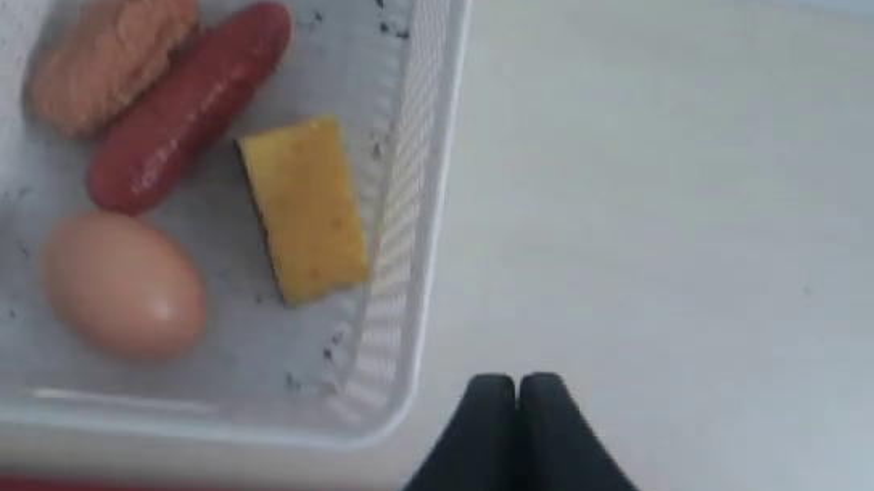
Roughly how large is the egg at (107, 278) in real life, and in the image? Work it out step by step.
Real size ≈ 5.4 cm
Edges: (45, 247), (204, 326)
Apparent size = √((204 − 45)² + (326 − 247)²) = 178 px
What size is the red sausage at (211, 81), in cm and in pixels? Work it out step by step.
Real size ≈ 9.4 cm
Edges: (99, 205), (282, 5)
Apparent size = √((282 − 99)² + (205 − 5)²) = 271 px
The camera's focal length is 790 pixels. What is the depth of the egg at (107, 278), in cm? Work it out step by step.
Distance from the camera = focal length × real size ÷ apparent size = 790 × 5.4 ÷ 178 = 24.0 cm
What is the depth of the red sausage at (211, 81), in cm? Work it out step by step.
Distance from the camera = focal length × real size ÷ apparent size = 790 × 9.4 ÷ 271 = 27.4 cm
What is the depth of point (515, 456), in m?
0.099
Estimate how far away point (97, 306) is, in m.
0.244
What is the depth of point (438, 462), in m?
0.089
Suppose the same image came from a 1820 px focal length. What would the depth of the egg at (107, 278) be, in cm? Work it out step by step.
Distance from the camera = focal length × real size ÷ apparent size = 1820 × 5.4 ÷ 178 = 55.2 cm
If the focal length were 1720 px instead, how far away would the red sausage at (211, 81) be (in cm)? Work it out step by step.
Distance from the camera = focal length × real size ÷ apparent size = 1720 × 9.4 ÷ 271 = 59.7 cm
